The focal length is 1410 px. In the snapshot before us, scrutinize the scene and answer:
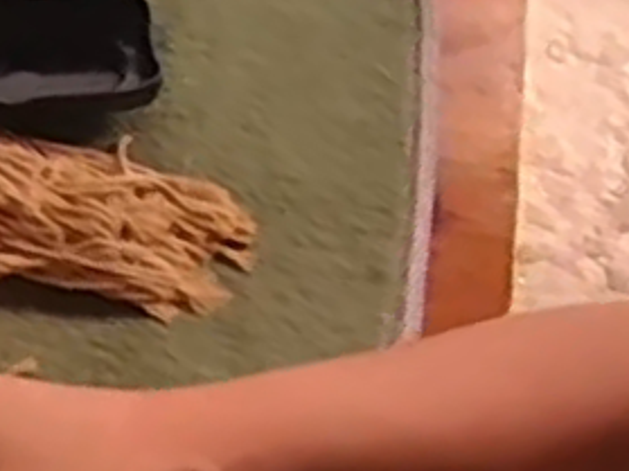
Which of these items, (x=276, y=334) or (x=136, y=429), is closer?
(x=136, y=429)

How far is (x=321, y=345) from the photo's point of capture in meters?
0.500

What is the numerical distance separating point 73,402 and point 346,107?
0.742ft

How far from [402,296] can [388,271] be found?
11 millimetres

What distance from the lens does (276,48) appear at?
1.847 feet

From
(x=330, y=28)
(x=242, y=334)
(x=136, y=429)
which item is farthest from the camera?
(x=330, y=28)

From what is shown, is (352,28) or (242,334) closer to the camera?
(242,334)

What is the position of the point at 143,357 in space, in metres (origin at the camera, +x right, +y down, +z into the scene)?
(-0.059, 0.042, 0.488)

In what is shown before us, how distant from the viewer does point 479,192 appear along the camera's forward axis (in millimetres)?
544

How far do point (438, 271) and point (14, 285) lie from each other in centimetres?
15.5

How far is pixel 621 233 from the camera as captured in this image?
1379 millimetres

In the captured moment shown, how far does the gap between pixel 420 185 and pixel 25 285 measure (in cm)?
15.1

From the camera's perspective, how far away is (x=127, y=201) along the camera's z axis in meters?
0.505

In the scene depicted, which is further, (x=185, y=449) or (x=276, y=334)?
(x=276, y=334)

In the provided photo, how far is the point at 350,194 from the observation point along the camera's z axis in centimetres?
53.0

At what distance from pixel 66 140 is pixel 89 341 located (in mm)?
83

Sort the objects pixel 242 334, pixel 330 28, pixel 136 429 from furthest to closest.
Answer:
pixel 330 28
pixel 242 334
pixel 136 429

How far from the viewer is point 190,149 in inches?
20.97

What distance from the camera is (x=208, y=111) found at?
0.542 meters

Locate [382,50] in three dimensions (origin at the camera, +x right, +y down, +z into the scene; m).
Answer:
(0.027, -0.074, 0.564)

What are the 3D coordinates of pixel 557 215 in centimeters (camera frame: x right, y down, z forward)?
(23.7, -2.0, 138.2)

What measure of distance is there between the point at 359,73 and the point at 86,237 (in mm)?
133

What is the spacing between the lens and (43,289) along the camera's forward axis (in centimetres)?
49.6
